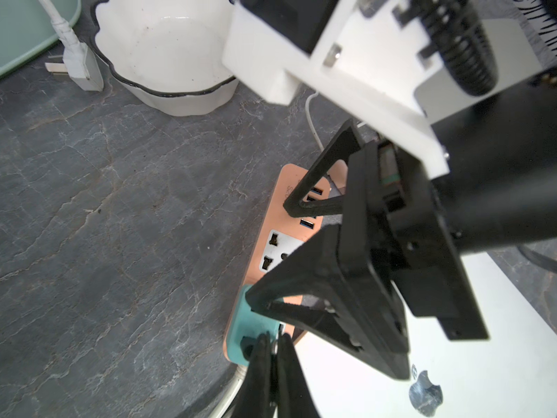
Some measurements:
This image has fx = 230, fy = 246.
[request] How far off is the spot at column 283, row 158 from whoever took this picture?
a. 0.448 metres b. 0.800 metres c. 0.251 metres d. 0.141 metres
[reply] c. 0.251 metres
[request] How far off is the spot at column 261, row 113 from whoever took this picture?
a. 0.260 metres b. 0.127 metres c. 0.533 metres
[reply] a. 0.260 metres
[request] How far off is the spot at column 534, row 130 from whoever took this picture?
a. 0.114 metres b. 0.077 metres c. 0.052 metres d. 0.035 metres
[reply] b. 0.077 metres
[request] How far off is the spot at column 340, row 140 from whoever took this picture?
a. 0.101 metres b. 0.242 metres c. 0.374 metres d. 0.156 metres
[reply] d. 0.156 metres
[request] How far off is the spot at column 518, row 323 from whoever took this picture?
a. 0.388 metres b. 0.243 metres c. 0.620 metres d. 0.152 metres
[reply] b. 0.243 metres
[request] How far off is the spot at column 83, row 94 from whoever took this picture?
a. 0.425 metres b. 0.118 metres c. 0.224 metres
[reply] c. 0.224 metres
